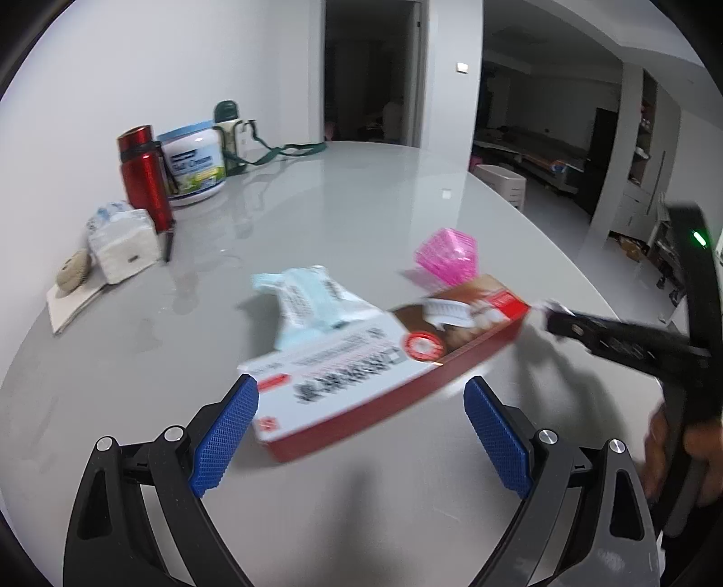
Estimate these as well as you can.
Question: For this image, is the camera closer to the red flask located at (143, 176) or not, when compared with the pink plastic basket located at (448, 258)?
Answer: No.

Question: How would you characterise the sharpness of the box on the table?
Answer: The box appears somewhat blurred.

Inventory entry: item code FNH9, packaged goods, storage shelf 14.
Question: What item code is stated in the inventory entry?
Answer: The stated item code is FNH9.

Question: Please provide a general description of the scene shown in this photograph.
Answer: The photograph shows a glossy, light-coloured table bearing a red and white box, a pale blue and white packet, a pink openwork object and several containers near the wall. A hand at the right holds a black device beside the table. Doorways and a dimmer room are visible in the background.

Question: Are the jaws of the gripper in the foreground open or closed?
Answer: They are open.

